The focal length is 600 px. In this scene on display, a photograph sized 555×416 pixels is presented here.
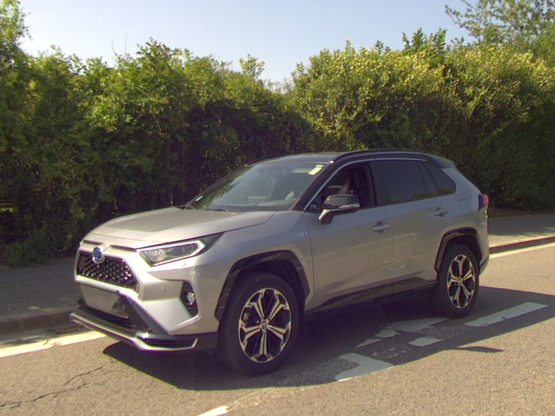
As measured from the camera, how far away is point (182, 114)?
33.5ft

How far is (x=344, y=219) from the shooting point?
515 cm

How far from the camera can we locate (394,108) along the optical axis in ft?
44.6

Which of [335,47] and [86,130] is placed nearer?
[86,130]

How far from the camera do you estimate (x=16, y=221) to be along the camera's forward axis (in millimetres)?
8608

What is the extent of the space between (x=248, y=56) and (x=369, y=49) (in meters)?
3.17

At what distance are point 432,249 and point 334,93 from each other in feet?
24.8

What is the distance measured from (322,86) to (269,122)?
2.44m

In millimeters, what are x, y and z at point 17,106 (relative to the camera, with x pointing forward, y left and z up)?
(8922, 3992, 1489)

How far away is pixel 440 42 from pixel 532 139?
12.7ft

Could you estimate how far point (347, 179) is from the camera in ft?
17.8

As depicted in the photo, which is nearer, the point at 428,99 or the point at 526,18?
the point at 428,99

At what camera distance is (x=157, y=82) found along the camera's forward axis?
928 centimetres

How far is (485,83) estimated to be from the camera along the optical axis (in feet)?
52.7

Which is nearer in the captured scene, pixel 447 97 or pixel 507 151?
pixel 447 97

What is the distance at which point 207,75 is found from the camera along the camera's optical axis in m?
10.9

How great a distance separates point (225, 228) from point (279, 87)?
9705mm

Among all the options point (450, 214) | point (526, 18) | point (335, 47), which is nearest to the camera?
point (450, 214)

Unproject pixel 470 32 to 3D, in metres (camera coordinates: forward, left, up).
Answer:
(28.04, -8.84, 7.79)

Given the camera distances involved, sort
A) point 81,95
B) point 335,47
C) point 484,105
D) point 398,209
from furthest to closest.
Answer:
point 484,105, point 335,47, point 81,95, point 398,209

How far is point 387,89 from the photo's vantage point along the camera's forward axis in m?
13.4

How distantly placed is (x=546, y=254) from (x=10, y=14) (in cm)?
1001

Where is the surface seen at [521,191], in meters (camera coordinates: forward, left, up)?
(18.47, -7.17, 0.50)
